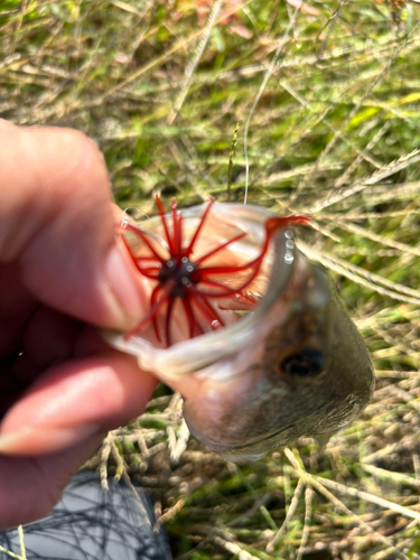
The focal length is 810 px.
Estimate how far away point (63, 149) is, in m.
0.143
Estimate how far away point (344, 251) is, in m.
0.271
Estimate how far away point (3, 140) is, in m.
0.139
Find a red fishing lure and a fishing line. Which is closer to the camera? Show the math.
Red fishing lure: at (194, 273), depth ≈ 16.0 cm
Fishing line: at (259, 94), depth ≈ 20.9 cm
Compare the depths: 16.0 < 20.9
Closer to the camera: red fishing lure
